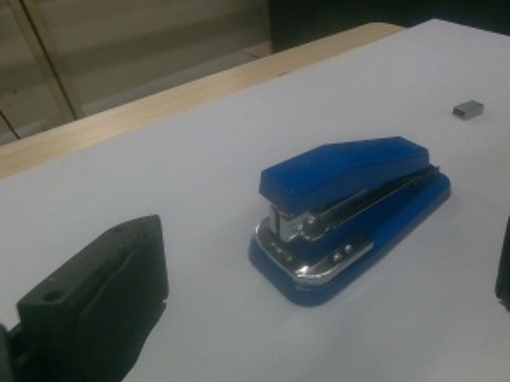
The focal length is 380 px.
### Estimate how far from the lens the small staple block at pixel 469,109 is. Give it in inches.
12.5

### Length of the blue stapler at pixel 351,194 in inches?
4.5

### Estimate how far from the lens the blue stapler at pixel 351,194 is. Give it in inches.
7.4

